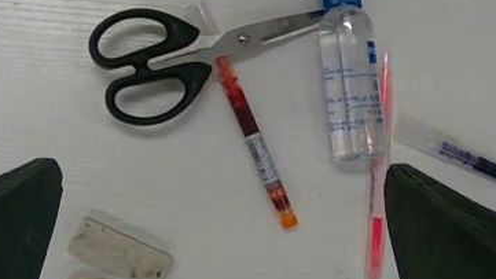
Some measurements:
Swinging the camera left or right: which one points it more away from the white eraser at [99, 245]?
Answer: right
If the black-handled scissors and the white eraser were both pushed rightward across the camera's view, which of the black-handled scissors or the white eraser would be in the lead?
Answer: the black-handled scissors
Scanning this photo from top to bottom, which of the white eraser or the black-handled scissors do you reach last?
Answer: the white eraser
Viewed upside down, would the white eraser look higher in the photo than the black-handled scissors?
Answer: yes
